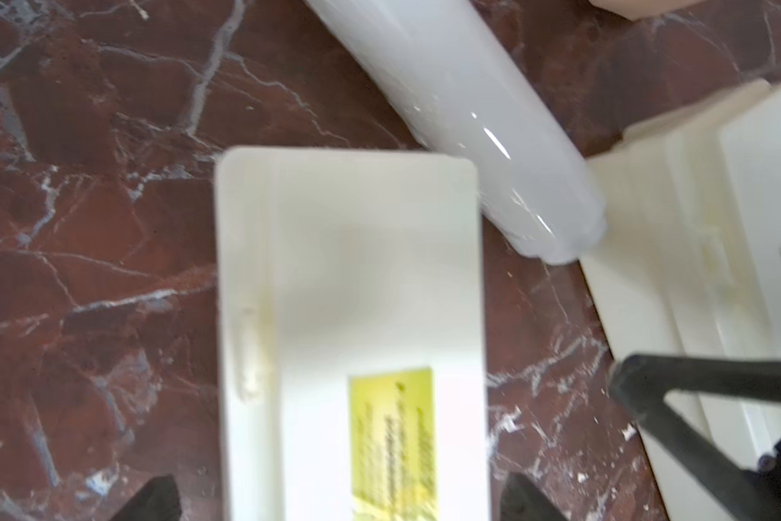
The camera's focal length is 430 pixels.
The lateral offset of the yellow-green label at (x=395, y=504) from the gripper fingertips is 20 millimetres right.
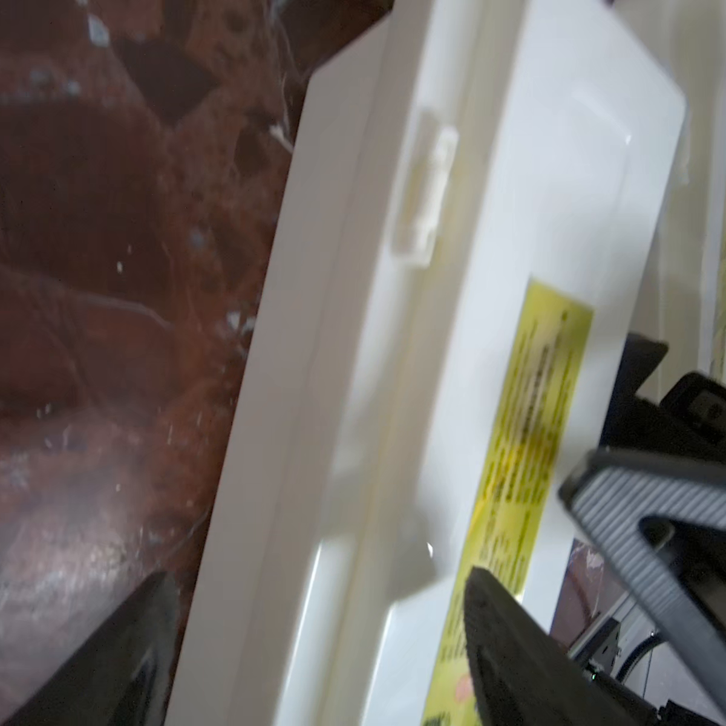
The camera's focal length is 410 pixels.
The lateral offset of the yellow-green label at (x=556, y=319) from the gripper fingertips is 64 millimetres right.
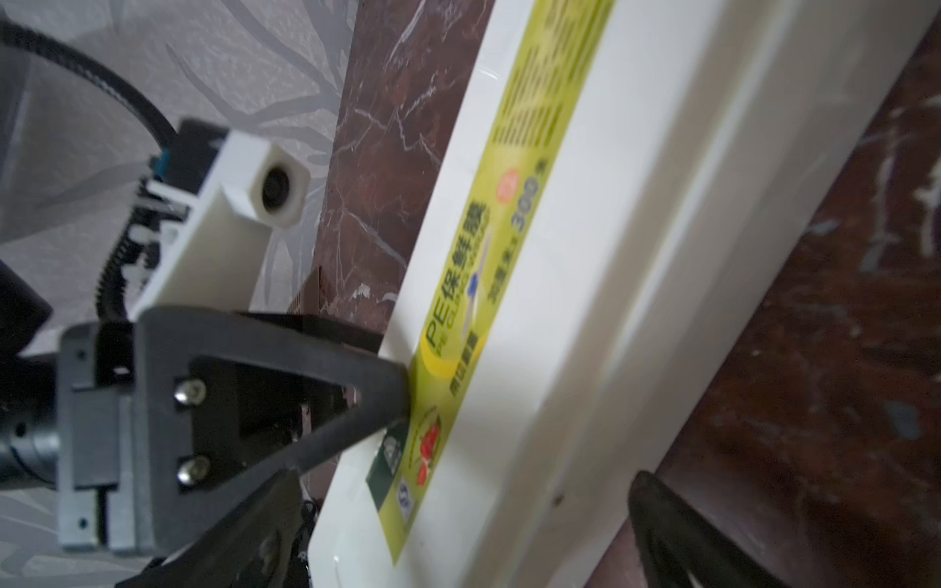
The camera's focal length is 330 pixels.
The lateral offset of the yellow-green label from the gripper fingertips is 25 millimetres right.
